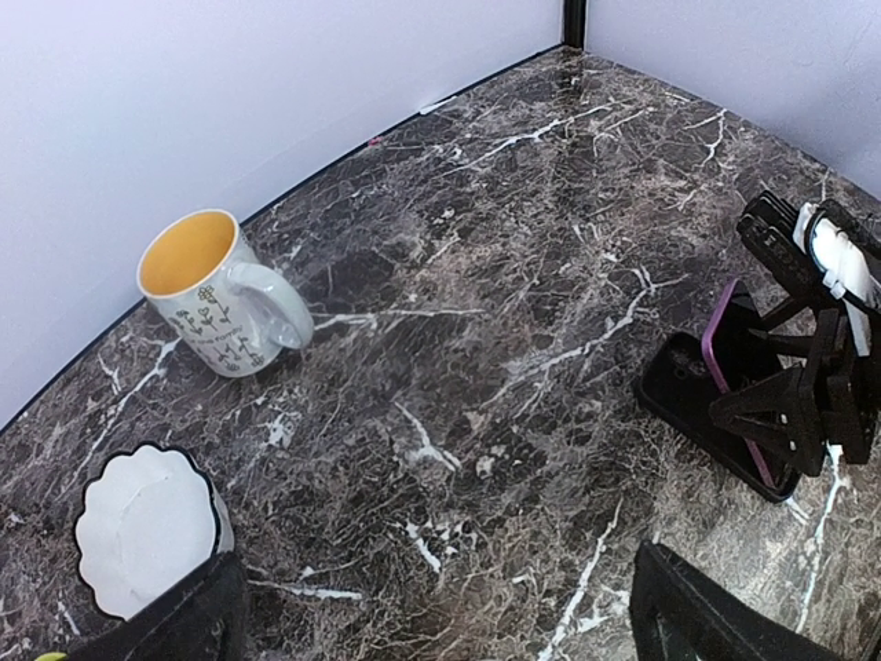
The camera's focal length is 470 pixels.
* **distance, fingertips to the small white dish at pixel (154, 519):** 31.9cm.
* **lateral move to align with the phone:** 19.5cm to the right.
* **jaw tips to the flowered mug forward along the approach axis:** 22.8cm.
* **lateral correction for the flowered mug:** Left.
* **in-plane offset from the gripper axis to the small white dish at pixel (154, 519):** 21.8cm to the left, then 17.1cm down.
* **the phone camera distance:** 25.8cm.
